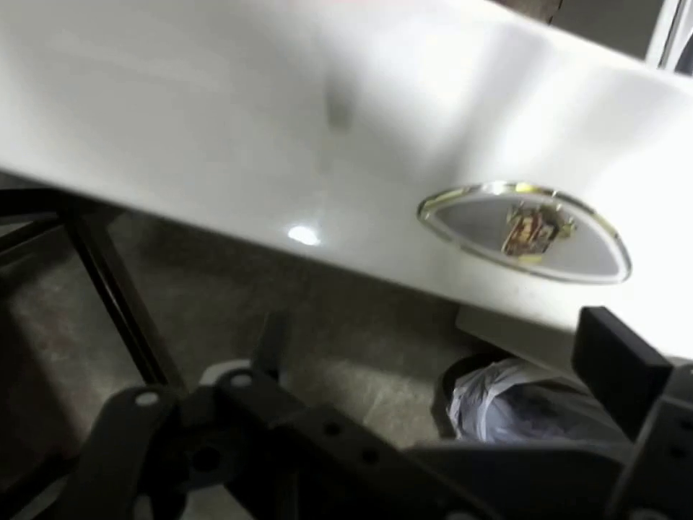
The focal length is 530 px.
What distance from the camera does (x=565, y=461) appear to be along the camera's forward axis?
9.3 centimetres

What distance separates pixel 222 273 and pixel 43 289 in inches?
13.67

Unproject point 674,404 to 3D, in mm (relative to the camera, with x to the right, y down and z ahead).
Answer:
(61, 27, 100)

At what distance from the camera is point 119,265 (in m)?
1.046

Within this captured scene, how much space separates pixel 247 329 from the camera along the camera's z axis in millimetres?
1072

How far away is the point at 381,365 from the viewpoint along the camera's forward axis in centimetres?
109.8

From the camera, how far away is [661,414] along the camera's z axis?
0.316ft

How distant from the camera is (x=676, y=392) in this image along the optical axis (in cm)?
11.1

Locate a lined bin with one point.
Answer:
[520,405]

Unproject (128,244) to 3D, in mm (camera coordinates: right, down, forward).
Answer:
(-435, -31, 1046)

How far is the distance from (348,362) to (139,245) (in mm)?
482

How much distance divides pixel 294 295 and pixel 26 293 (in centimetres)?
52.3

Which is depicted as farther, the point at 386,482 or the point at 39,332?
the point at 39,332

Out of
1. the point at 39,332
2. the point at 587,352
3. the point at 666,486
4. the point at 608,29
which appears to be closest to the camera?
the point at 666,486

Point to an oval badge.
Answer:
[532,231]

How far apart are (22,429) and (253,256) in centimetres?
57.2

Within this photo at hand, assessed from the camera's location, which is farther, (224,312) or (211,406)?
(224,312)

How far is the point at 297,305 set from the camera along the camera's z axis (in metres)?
1.080

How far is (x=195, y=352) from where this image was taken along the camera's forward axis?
106.3cm
